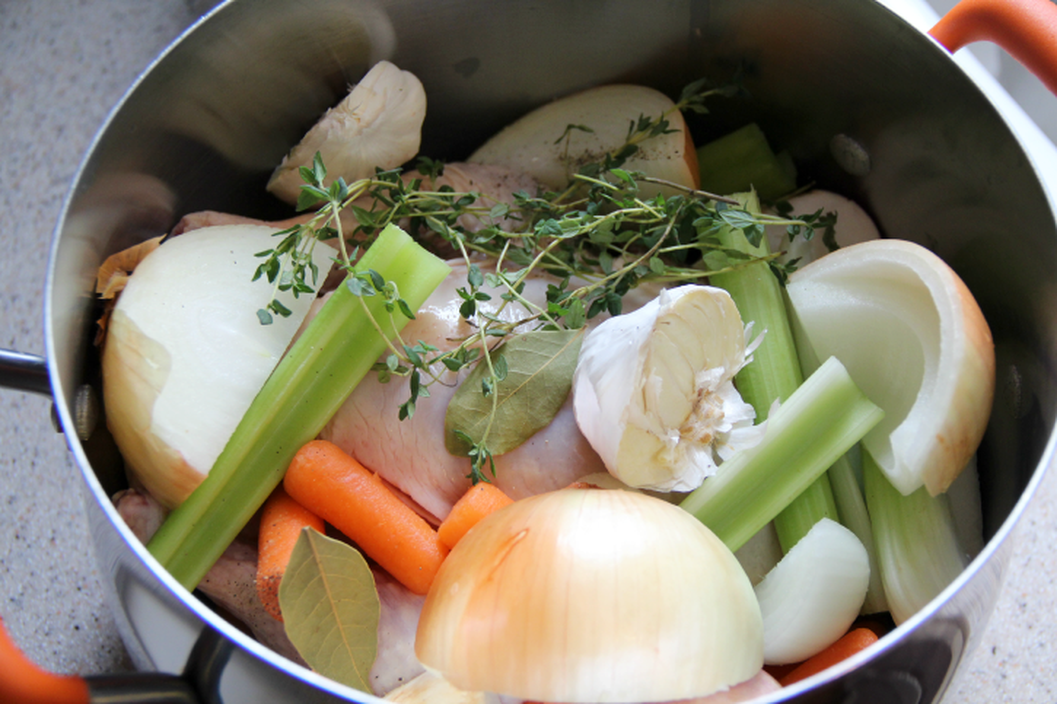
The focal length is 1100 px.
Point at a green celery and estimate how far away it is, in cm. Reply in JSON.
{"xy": [293, 408], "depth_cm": 29.6}
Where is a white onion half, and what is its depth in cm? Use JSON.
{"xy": [193, 353], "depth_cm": 28.5}
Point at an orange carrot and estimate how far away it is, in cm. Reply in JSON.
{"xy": [366, 513], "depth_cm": 29.8}
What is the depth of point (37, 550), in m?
0.34
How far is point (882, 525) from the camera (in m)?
0.30
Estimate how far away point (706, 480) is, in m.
0.30
